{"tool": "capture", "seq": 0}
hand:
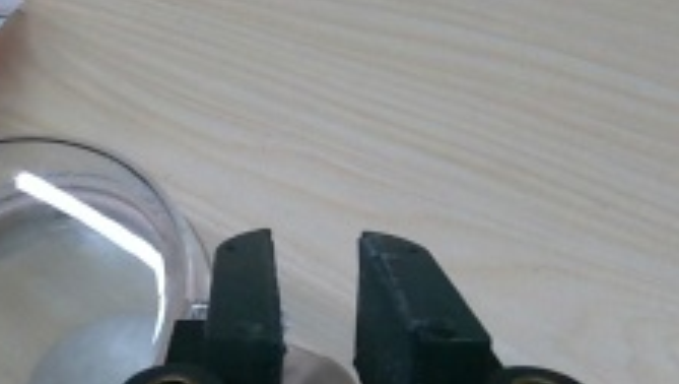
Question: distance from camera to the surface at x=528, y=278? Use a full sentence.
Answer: Measured from the camera, the surface at x=528, y=278 is 23.4 cm away.

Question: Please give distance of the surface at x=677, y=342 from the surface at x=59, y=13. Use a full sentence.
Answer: The real-world distance between the surface at x=677, y=342 and the surface at x=59, y=13 is approximately 31.3 cm.

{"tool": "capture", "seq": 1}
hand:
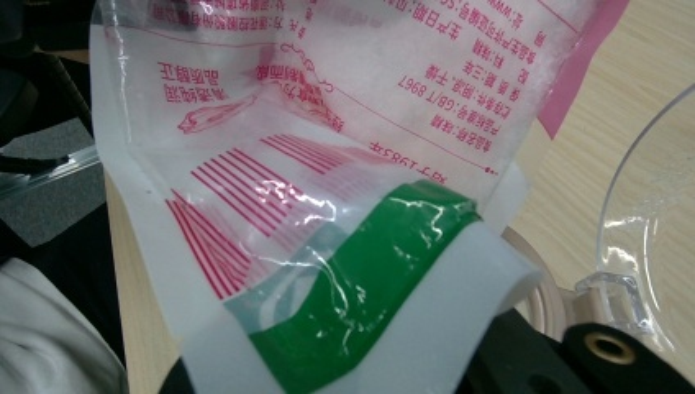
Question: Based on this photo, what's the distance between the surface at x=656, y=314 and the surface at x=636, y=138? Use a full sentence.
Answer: The real-world distance between the surface at x=656, y=314 and the surface at x=636, y=138 is approximately 13.0 cm.

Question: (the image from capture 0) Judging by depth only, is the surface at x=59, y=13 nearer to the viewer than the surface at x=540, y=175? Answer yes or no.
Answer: no

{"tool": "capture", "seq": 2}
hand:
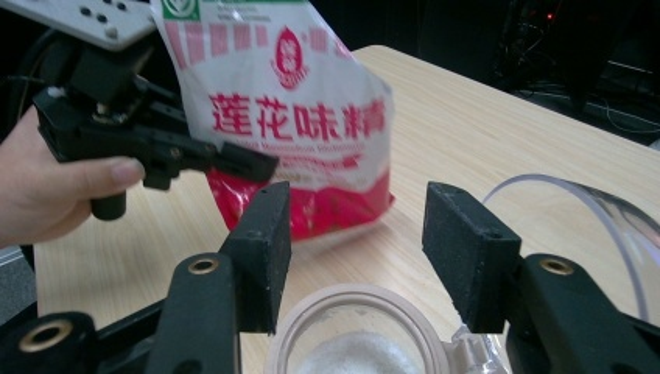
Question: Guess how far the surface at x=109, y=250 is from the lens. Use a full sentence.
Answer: The z-distance from the camera to the surface at x=109, y=250 is 31.6 cm.

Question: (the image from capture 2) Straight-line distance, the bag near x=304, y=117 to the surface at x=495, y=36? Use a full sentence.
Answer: Between the bag near x=304, y=117 and the surface at x=495, y=36, the distance is 152.5 cm.

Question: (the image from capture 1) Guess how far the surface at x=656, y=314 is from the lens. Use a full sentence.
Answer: The estimated depth of the surface at x=656, y=314 from the camera is 19.3 cm.

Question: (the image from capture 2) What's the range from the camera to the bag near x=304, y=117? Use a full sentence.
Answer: The bag near x=304, y=117 lies at roughly 22.5 cm from the camera.

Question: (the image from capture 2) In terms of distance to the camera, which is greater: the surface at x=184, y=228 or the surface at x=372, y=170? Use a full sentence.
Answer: For the surface at x=184, y=228 versus the surface at x=372, y=170, the deeper object is the surface at x=184, y=228.

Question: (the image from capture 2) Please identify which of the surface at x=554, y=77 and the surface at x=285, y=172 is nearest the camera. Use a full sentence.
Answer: Of the surface at x=285, y=172 and the surface at x=554, y=77, the one nearer the lens is the surface at x=285, y=172.

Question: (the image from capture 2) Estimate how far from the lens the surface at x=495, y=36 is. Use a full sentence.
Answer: The surface at x=495, y=36 appears at a camera distance of 143.0 cm.

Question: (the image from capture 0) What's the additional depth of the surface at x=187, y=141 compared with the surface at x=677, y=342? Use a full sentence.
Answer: From the viewpoint, the surface at x=187, y=141 is farther than the surface at x=677, y=342 by approximately 6.1 cm.

